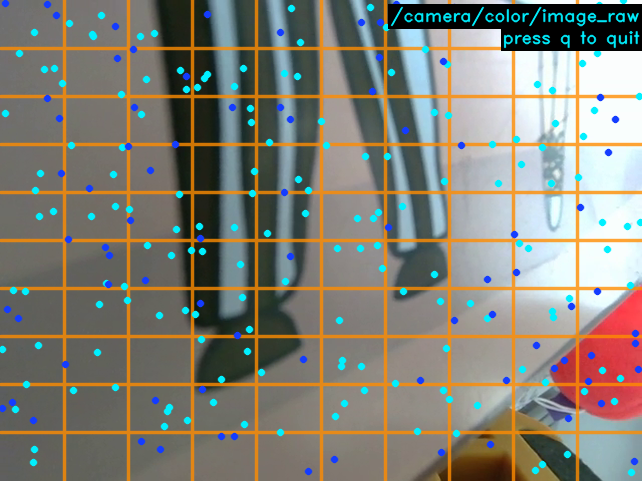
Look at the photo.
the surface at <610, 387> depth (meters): 0.35
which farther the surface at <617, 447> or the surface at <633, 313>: surface at <617, 447>
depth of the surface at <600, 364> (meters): 0.36
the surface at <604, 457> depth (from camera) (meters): 0.52
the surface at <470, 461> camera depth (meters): 0.06
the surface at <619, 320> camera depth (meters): 0.36
